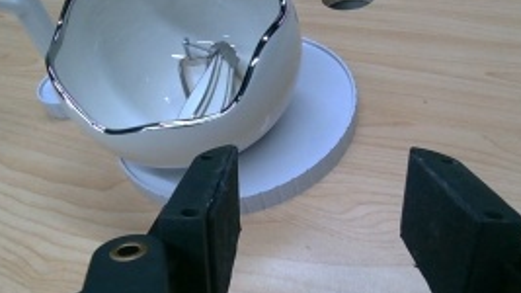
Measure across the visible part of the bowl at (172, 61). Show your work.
Physical size ≈ 13.8 cm
Opposite edges: (63, 11), (292, 88)
Size in the image = √((292 − 63)² + (88 − 11)²) = 242 px
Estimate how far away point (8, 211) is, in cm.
27.6
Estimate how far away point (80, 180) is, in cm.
28.4
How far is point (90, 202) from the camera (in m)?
0.27
